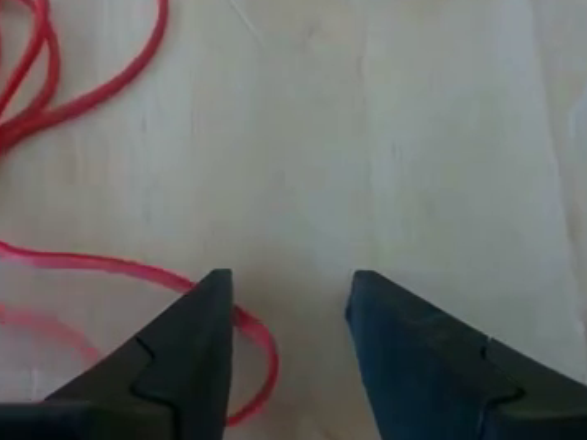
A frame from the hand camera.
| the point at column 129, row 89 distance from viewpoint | 11.2 cm |
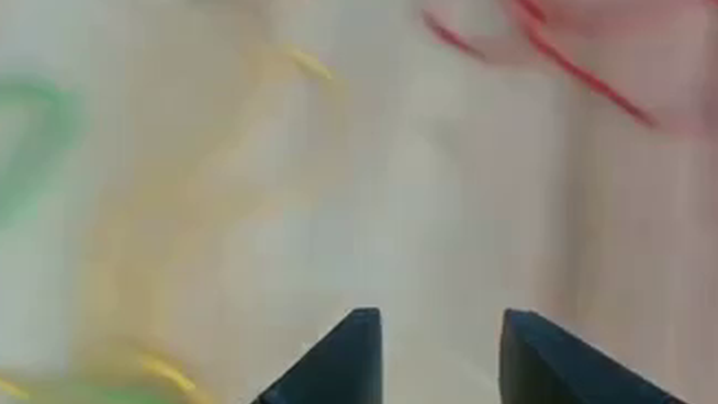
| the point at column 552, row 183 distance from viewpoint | 20.9 cm |
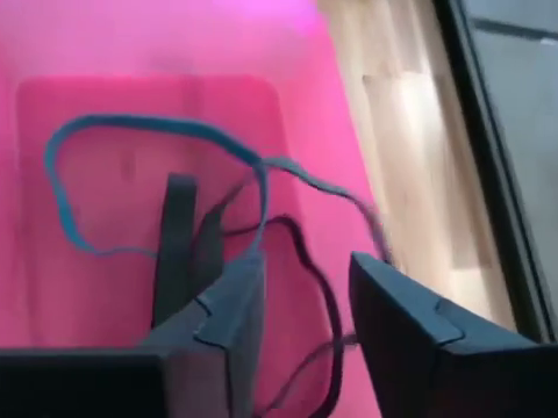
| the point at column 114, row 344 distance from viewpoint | 20.4 cm |
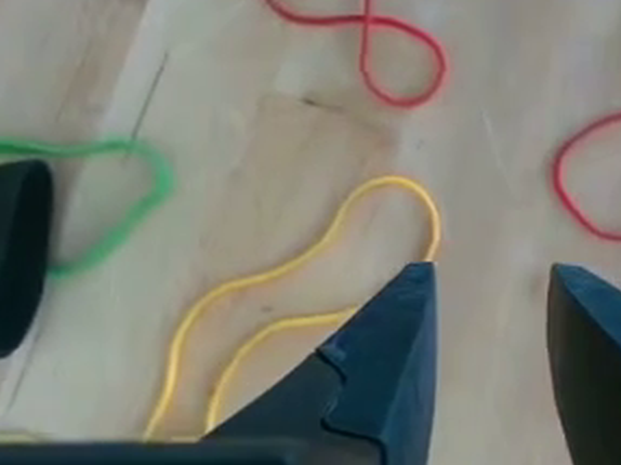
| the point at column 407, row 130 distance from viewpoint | 21.7 cm |
